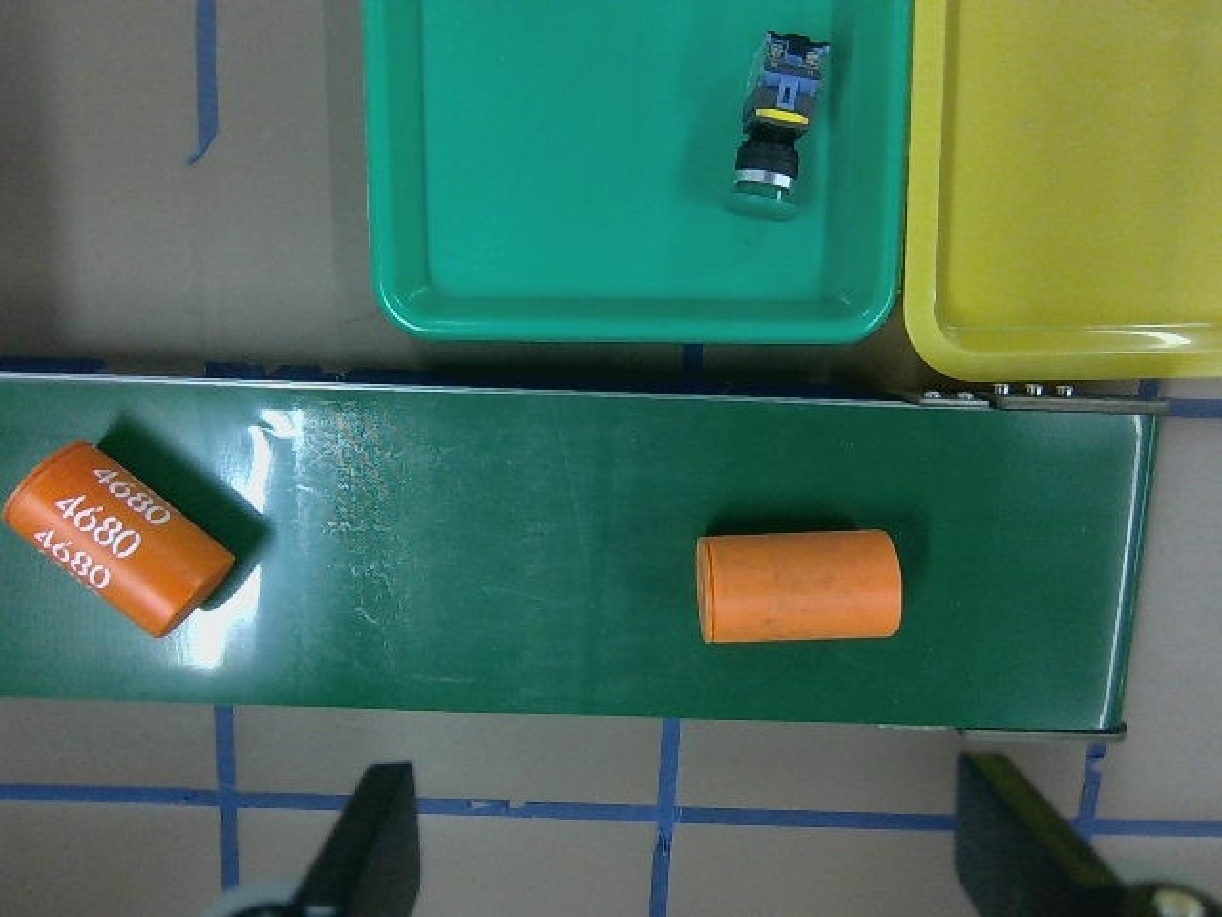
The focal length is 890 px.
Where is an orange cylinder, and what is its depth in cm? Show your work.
Location: (79, 507)
Edges: (33, 472), (199, 601)
Span in pixels = sqrt((199 - 33)**2 + (601 - 472)**2) = 210 px
Real span ~ 8.7 cm
Distance from the camera = focal length * real span / span in pixels = 890 * 8.7 / 210 = 36.9 cm
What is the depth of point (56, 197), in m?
0.440
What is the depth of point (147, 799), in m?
0.496
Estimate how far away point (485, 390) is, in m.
0.391
